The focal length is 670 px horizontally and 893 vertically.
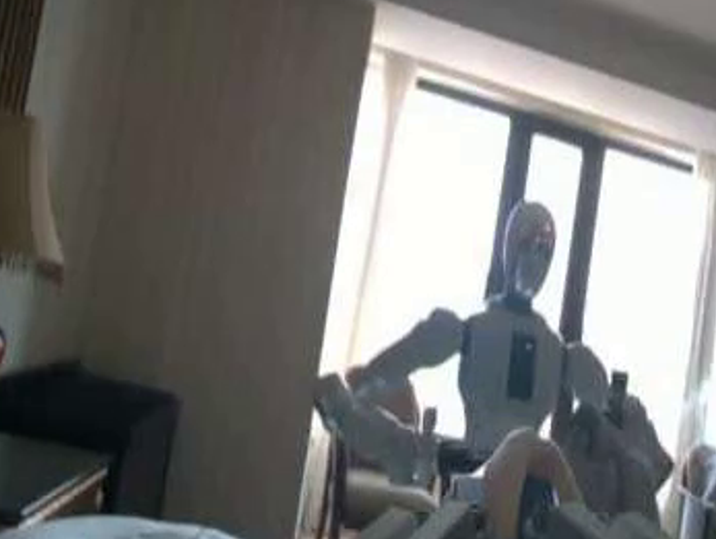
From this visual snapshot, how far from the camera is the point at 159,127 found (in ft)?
11.552

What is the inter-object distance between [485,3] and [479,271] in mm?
1602

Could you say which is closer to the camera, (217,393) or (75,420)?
(75,420)

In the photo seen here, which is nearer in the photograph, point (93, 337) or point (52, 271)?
point (52, 271)

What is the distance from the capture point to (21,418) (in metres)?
2.478

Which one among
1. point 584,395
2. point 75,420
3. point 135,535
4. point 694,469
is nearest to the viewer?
point 135,535

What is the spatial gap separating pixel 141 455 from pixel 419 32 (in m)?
2.209

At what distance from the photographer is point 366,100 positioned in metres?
4.503

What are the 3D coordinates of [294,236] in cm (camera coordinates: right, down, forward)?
(-31.1, -12.9, 354.7)

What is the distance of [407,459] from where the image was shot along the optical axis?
1703 millimetres

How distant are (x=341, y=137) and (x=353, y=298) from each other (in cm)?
109.7

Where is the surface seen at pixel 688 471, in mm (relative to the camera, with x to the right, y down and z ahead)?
(2082, 962, 3959)

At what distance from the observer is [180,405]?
3.421 m

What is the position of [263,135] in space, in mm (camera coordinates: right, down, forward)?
(-469, -519, 3576)

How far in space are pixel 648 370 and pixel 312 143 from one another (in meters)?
2.803

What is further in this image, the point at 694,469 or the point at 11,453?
the point at 694,469

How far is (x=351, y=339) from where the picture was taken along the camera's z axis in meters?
4.447

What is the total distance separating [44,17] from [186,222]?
1.025 m

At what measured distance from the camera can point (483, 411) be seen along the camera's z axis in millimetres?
1848

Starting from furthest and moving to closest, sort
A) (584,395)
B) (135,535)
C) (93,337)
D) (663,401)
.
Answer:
(663,401), (93,337), (584,395), (135,535)

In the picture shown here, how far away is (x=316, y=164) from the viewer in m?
3.589

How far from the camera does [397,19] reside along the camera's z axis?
12.239ft

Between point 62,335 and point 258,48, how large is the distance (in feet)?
4.557
